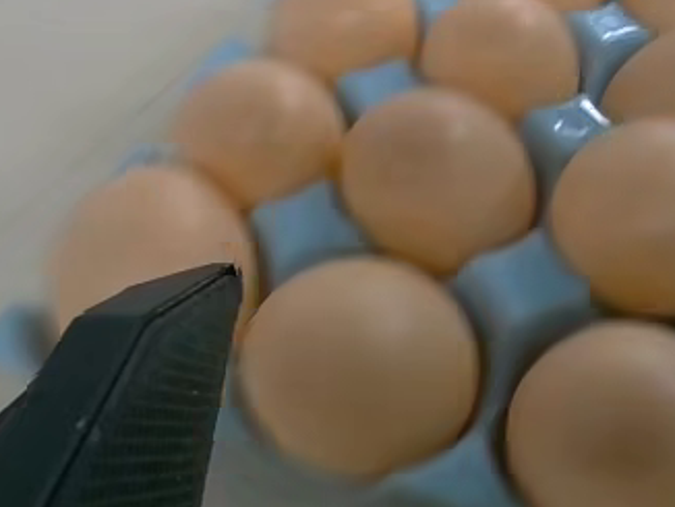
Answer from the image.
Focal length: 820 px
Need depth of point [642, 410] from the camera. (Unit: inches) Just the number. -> 4.5
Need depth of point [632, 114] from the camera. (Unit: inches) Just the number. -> 6.7
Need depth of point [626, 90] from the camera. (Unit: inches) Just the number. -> 6.9
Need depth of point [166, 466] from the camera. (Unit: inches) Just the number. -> 3.2
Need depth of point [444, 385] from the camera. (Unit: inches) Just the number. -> 5.1
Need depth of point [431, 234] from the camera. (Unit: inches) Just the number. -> 6.1
